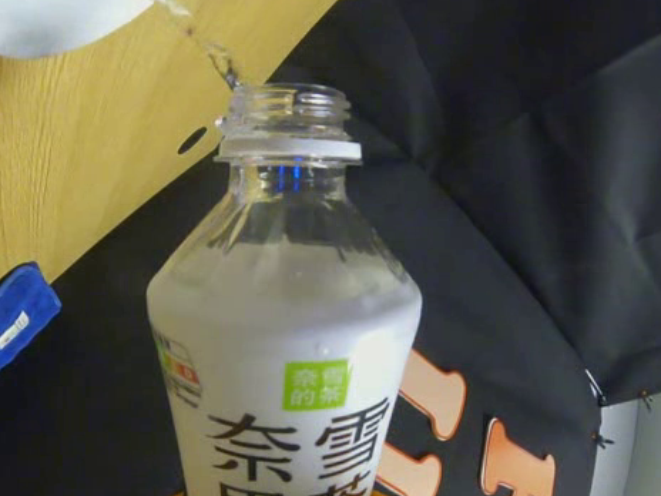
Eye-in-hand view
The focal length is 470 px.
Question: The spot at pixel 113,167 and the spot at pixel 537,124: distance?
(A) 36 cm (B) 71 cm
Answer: (B) 71 cm

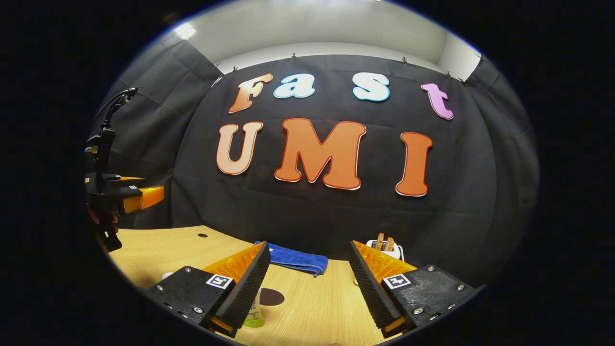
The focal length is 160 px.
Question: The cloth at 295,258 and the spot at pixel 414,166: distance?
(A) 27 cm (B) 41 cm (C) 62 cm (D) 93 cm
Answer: (C) 62 cm

